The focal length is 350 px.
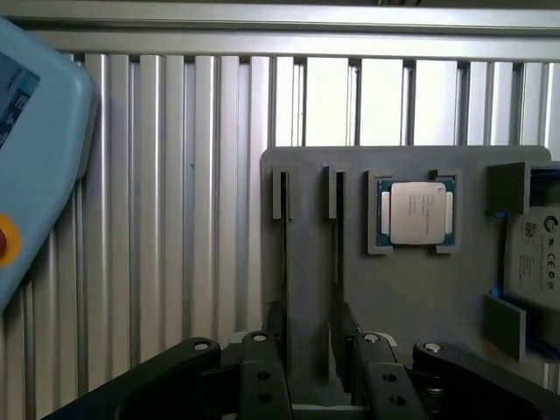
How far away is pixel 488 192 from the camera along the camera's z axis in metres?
0.24

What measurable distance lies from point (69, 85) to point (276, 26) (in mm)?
147

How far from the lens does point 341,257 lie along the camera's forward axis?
231mm

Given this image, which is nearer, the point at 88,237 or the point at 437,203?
the point at 437,203

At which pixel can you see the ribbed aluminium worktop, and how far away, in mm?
(174, 219), 256 mm

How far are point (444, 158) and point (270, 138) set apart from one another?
0.412ft

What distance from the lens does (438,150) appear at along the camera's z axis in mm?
246

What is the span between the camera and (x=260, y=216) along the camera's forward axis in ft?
0.83

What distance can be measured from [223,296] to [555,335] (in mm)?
211

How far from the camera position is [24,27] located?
0.25 meters

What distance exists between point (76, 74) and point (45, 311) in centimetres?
17.3

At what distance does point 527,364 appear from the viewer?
253mm

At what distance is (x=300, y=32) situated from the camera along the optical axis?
0.25m

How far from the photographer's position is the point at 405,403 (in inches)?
2.86

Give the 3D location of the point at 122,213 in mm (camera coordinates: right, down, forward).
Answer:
(-116, -1, 255)

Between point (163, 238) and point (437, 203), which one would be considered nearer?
point (437, 203)

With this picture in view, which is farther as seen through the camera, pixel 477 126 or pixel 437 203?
pixel 477 126

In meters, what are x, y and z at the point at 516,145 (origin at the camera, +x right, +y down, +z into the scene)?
(0.172, -0.050, 0.247)
